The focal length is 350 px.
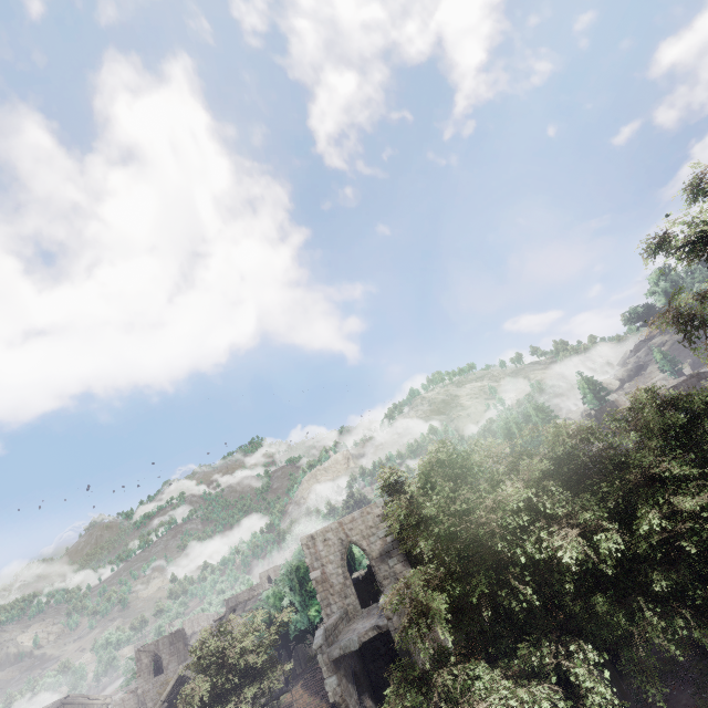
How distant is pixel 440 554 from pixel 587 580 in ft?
14.5

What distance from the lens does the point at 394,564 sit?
71.5 feet

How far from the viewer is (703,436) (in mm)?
8680

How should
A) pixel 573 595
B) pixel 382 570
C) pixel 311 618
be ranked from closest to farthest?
pixel 573 595 → pixel 382 570 → pixel 311 618

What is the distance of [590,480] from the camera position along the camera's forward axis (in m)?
9.53

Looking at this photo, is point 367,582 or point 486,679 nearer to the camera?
point 486,679

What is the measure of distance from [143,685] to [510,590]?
65.6m

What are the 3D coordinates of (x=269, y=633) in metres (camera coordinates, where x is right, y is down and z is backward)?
(-5.30, 17.48, -22.16)

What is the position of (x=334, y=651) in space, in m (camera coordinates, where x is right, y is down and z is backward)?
(-0.87, 13.38, -15.95)

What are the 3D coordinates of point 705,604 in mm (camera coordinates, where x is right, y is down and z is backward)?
(7034, 5018, -7090)

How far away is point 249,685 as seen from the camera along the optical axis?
20094 mm

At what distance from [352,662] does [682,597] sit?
639 inches

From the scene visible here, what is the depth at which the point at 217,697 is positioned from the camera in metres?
20.0

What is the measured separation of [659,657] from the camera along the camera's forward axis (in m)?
14.3

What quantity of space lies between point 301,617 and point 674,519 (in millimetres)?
30936

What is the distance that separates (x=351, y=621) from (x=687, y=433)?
1962 cm

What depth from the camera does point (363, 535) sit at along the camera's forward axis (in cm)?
2278

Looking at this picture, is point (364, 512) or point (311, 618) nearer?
point (364, 512)

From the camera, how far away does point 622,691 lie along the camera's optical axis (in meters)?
9.44

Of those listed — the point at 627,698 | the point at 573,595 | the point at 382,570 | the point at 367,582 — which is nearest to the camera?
the point at 573,595

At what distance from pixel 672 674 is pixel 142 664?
64.5 meters

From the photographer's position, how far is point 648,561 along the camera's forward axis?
775cm
